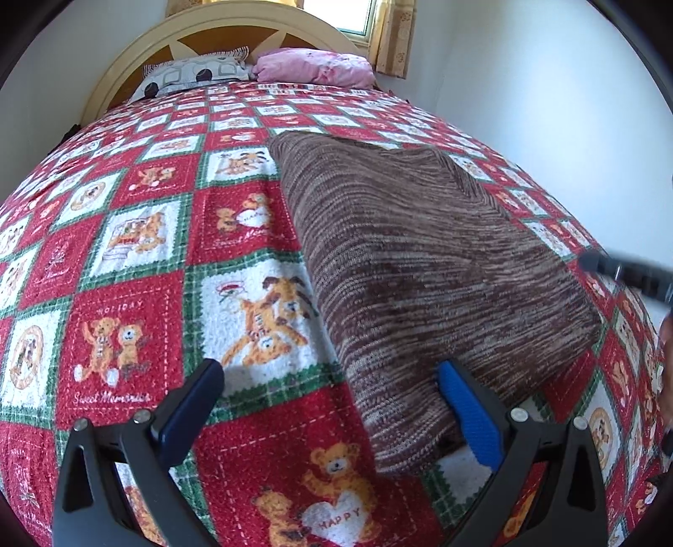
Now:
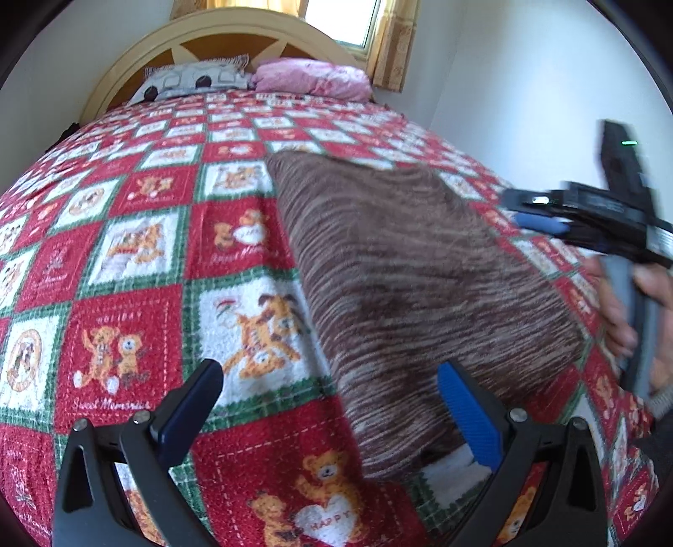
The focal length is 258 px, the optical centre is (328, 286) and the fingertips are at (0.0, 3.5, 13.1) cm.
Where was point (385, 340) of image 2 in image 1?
[395, 324]
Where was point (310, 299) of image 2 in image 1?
[314, 281]
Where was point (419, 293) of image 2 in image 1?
[431, 272]
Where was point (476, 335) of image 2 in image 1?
[496, 316]
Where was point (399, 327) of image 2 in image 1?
[411, 309]
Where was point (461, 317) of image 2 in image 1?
[480, 297]
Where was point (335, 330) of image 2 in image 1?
[341, 315]
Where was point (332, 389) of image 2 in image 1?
[341, 375]
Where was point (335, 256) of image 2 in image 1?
[339, 235]
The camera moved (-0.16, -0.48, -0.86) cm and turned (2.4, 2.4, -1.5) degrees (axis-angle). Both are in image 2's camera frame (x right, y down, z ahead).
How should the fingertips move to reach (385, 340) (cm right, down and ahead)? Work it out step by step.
In image 1: (395, 324)
Lens distortion: small
Corrected for the turn = (395, 324) rotated by (-2.4, -2.4, 1.5) degrees = (383, 336)
Disparity in y = 336 - 340 = -4 px, too small to triangulate
Depth ~ 11.0 cm
Right of the camera = (x - centre x) * depth / focal length = (385 - 328) * 11.0 / 258 = 2.4 cm
Down from the camera = (y - centre y) * depth / focal length = (340 - 286) * 11.0 / 258 = 2.3 cm
From the fingertips = (right, down, depth) - fingertips = (2.4, 2.3, 11.0) - (0.0, 3.5, 13.1) = (2.4, -1.2, -2.1) cm
If I closed now, would that point be between the fingertips? maybe
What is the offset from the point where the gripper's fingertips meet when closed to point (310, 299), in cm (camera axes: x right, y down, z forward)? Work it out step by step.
In image 1: (314, 281)
Lens distortion: too large to triangulate
Depth ~ 13.3 cm
Right of the camera = (x - centre x) * depth / focal length = (310 - 328) * 13.3 / 258 = -0.9 cm
Down from the camera = (y - centre y) * depth / focal length = (299 - 286) * 13.3 / 258 = 0.7 cm
From the fingertips = (right, down, depth) - fingertips = (-0.9, 0.7, 13.3) - (0.0, 3.5, 13.1) = (-0.9, -2.8, 0.2) cm
If I closed now, would that point be between the fingertips? no
